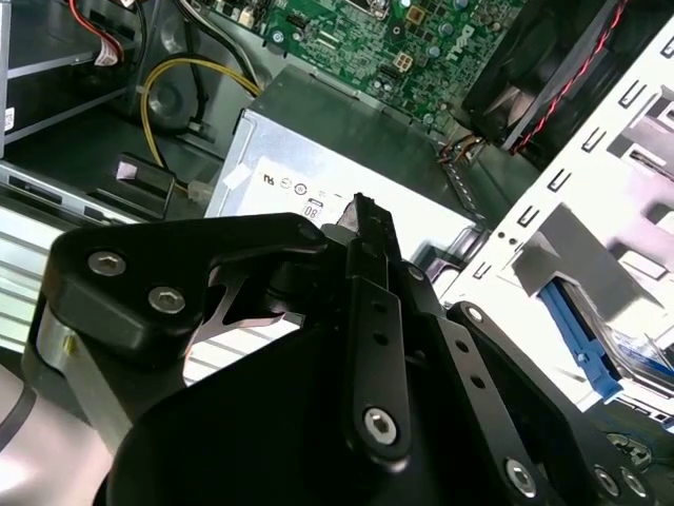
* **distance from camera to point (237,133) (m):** 0.204
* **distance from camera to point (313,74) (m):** 0.325
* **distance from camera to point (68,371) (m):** 0.077
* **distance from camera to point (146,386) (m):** 0.068
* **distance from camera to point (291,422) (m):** 0.068
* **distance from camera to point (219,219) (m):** 0.099
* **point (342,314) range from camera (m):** 0.090
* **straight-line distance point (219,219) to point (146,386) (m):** 0.043
